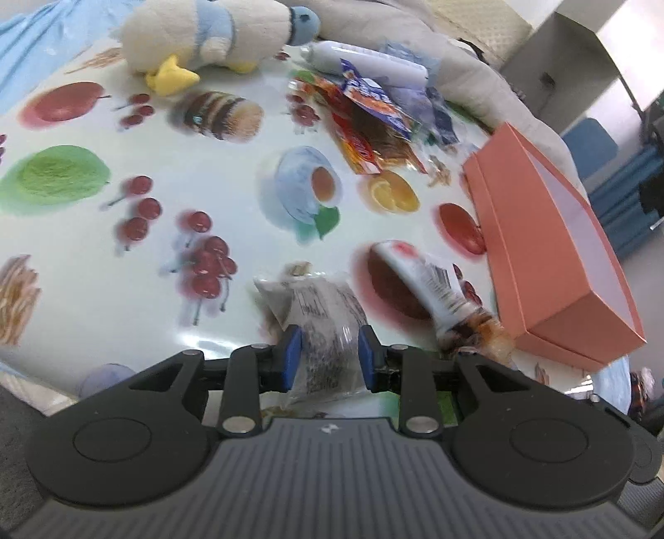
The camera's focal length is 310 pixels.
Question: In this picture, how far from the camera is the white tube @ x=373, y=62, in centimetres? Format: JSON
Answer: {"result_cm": 44.1}

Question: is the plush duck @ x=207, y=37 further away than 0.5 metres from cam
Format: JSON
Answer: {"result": false}

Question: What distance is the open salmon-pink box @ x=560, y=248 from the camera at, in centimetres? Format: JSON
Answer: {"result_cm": 26.6}

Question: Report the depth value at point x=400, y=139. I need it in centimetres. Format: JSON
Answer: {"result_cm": 42.6}

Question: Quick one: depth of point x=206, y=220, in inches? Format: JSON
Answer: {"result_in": 8.5}

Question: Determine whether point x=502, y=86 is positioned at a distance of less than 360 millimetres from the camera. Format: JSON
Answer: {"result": false}

